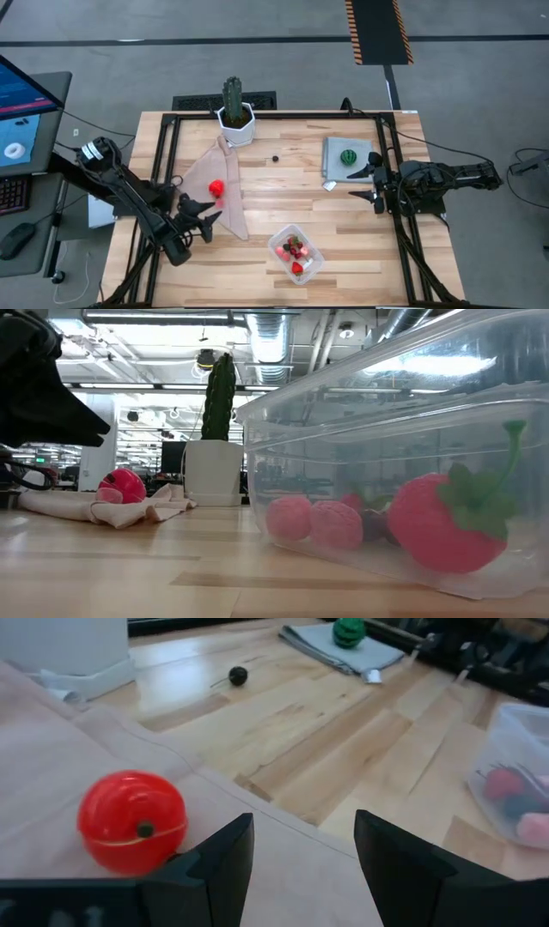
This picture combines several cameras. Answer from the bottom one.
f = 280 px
What offset, measured in the gripper's frame, separates the fingertips from the dark berry at pixel x=238, y=676? Use inches. Positive means right and up and forward.
(-2.4, +2.1, +11.2)

Determine whether the red tomato at pixel x=133, y=822 is positioned to the right of the gripper in the frame. Answer yes or no.
No

How far should the end effector advance along its axis to be level with the red tomato at pixel x=133, y=822? Use inches.
1.2

